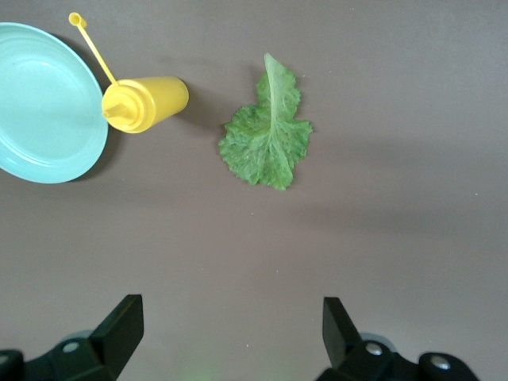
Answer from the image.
[INFO] fingertips nearer the mint-green plate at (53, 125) or the yellow squeeze bottle: The yellow squeeze bottle.
[INFO] shift to point the fingers at the green lettuce leaf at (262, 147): Right: 0.02 m, then up: 0.09 m.
[INFO] the green lettuce leaf offset from the jaw tips along pointing direction: 0.26 m.
